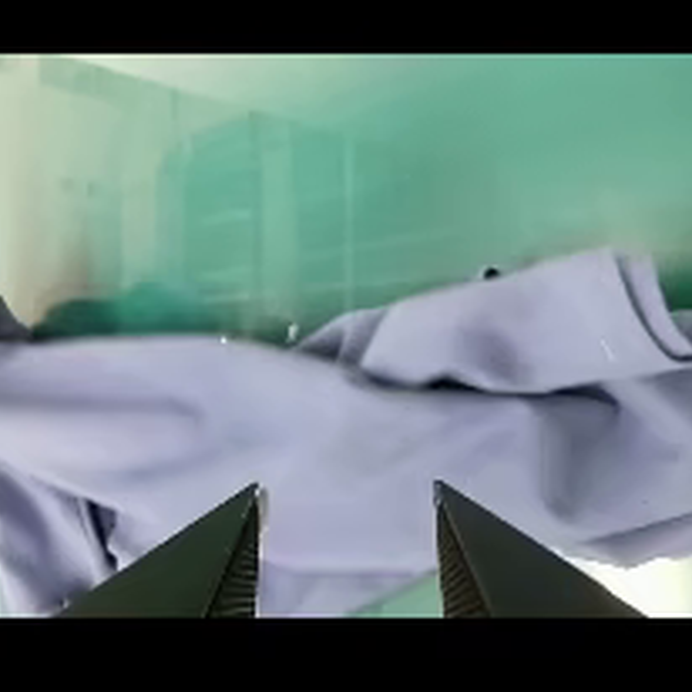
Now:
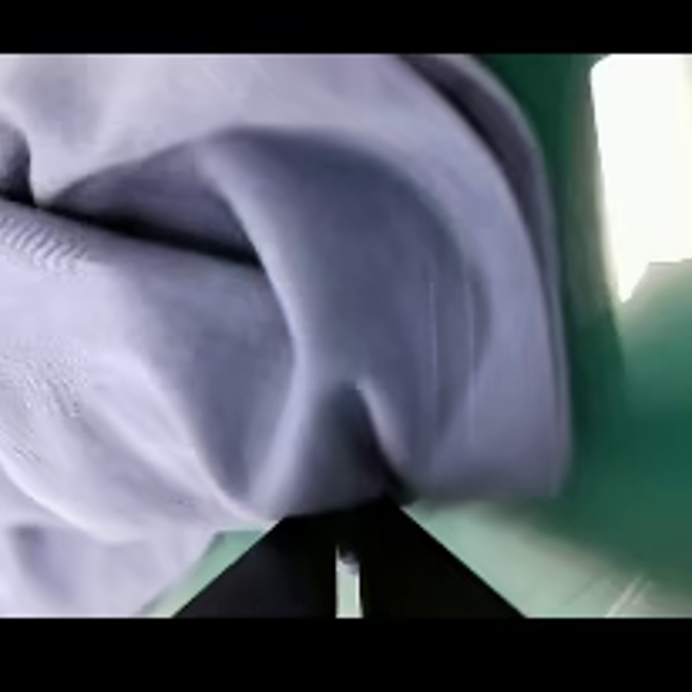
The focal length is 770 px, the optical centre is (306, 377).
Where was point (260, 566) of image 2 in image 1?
on the gripper
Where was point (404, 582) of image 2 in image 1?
on the gripper
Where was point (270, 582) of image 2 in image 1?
on the gripper
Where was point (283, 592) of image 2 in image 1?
on the gripper
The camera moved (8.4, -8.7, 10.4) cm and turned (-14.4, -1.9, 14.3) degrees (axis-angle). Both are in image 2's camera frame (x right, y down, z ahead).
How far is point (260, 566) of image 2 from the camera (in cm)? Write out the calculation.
Same point in image 1: it moves with the camera, so can't triangulate
Depth by eye ≈ 14.6 cm
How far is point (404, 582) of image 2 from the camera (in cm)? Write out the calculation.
Same point in image 1: it moves with the camera, so can't triangulate
Depth by eye ≈ 13.8 cm
